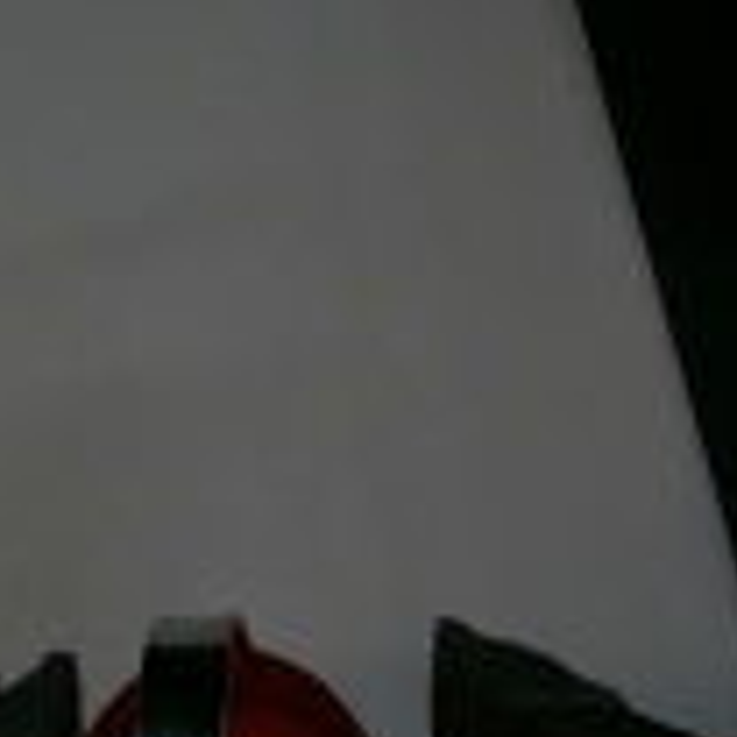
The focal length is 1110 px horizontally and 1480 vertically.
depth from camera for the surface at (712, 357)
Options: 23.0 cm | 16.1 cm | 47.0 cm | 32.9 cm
23.0 cm
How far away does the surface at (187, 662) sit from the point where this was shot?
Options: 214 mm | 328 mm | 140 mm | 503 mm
140 mm
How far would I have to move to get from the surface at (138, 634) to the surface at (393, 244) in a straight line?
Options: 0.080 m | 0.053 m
0.080 m
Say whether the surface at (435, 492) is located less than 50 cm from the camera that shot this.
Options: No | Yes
Yes
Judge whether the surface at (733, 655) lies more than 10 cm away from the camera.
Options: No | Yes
Yes
